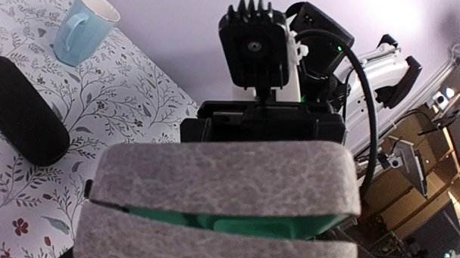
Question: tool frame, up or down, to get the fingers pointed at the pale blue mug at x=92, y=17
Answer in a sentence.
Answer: In the gripper's own frame, pointing straight at the pale blue mug at x=92, y=17 requires the gripper to move up.

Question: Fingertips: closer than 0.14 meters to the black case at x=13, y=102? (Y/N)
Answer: N

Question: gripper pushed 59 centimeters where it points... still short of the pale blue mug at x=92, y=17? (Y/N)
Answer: N

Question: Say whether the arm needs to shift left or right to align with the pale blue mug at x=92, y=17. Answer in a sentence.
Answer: To line up with the pale blue mug at x=92, y=17, the gripper must shift left.

